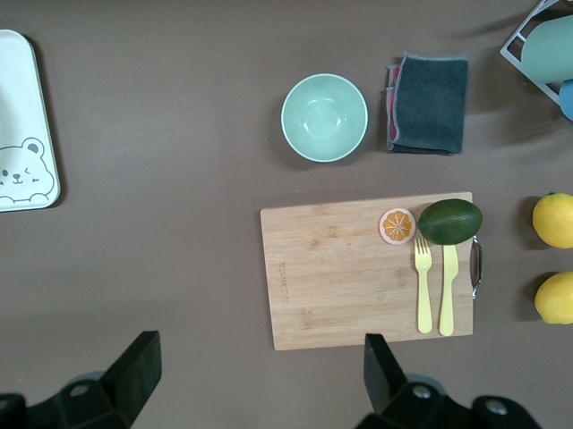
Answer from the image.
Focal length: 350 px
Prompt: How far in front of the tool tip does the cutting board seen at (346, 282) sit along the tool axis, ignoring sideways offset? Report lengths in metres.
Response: Looks like 0.384 m.

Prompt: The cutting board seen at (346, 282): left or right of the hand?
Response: Going by the photo, right.

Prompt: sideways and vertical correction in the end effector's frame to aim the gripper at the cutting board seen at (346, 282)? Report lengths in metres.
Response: Move 0.106 m to the right and 0.093 m down.

